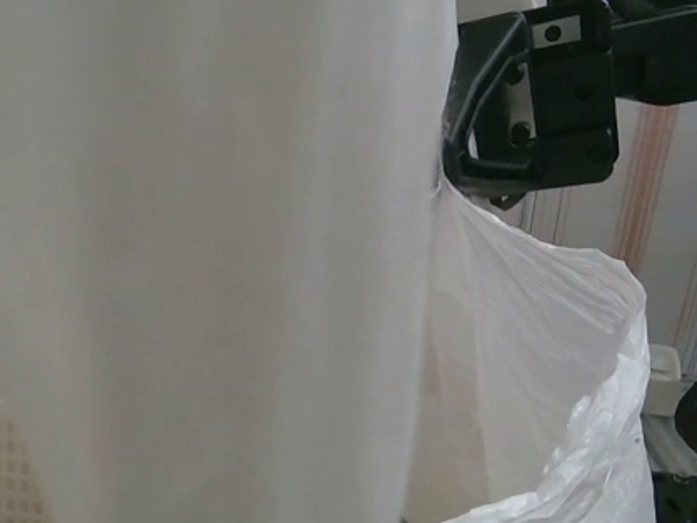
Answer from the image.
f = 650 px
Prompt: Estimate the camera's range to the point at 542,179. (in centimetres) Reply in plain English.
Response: Close to 25.6 centimeters.

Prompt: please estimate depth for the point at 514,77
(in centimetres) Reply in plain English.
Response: It's roughly 24.6 centimeters from the lens.

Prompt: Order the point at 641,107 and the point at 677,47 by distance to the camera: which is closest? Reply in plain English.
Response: The point at 677,47 is closer.

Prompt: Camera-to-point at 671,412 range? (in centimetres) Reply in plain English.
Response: Somewhere near 67.9 centimeters.

